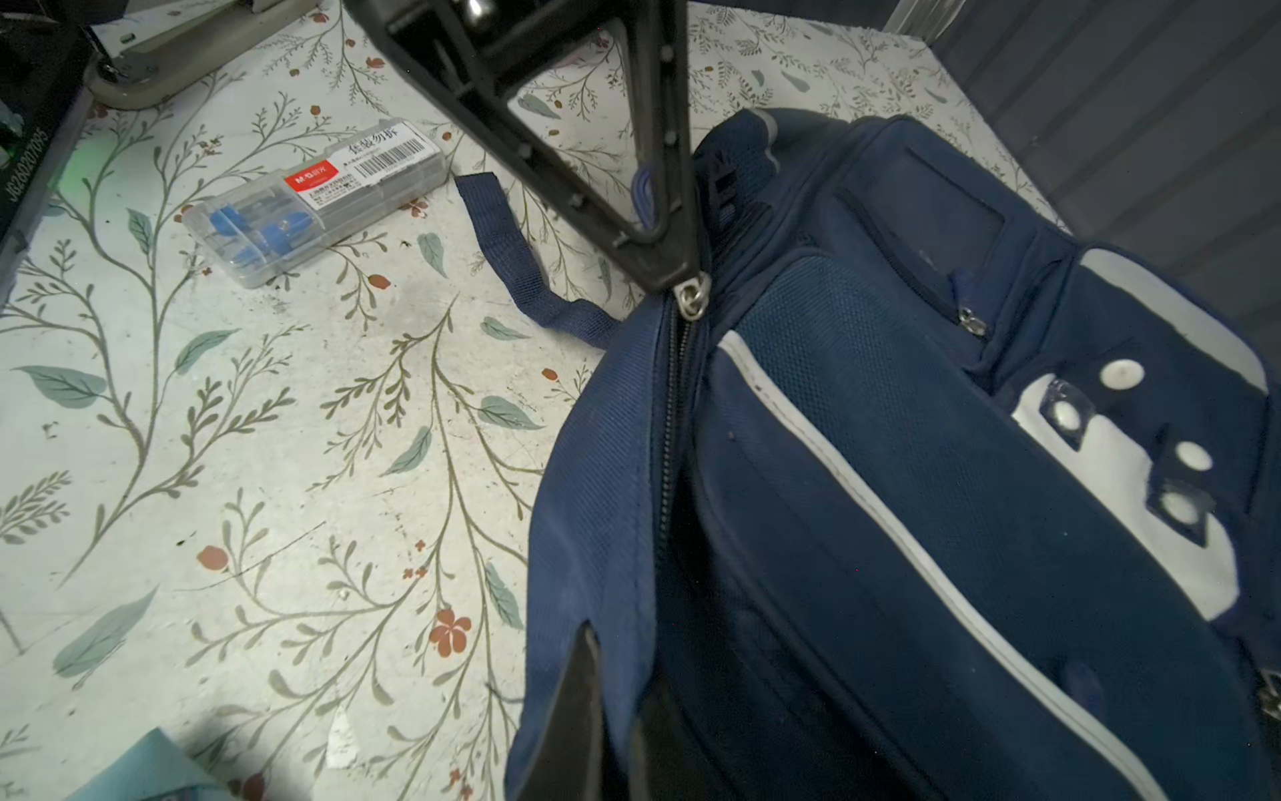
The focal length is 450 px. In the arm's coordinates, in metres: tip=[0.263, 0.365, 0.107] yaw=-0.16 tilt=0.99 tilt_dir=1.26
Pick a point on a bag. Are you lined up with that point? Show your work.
Bag: at (905, 524)
Spot straight below the gripper: (612, 647)
Gap right in the image ≈ 0.119 m
Gap up in the image ≈ 0.039 m
Image right, in the arm's axes = (cos(yaw), sin(yaw)) = (cos(-0.16), sin(-0.16)) = (0.987, -0.159)
Image up, in the arm's axes = (-sin(yaw), cos(yaw)) = (0.159, 0.987)
Move = gap right × image right + gap up × image up = 0.119 × (0.987, -0.159) + 0.039 × (0.159, 0.987) = (0.124, 0.020) m
Goal = tip + move = (0.263, 0.365) + (0.124, 0.020) = (0.387, 0.385) m
Distance to move = √(0.124² + 0.020²) = 0.126 m
Lined up (within 0.02 m)? 0.126 ≥ 0.02, so no
